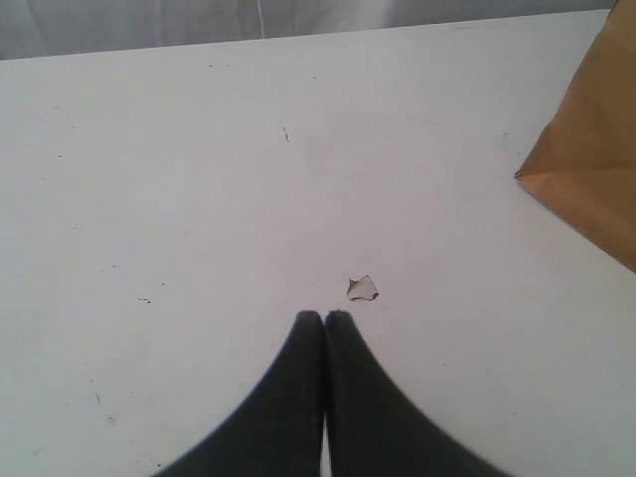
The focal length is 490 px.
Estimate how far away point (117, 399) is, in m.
0.261
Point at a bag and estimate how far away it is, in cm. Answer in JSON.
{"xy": [591, 169], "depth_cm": 34.1}
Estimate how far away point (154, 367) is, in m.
0.276
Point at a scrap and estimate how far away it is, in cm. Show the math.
Location: (363, 288)
Edge pixels: (348, 288), (377, 288)
Size in pixels = 377 - 348 = 29 px
Actual size: about 1.9 cm
Distance from the camera = focal length * actual size / size in pixels = 490 * 1.9 / 29 = 32.1 cm
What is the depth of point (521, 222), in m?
0.373
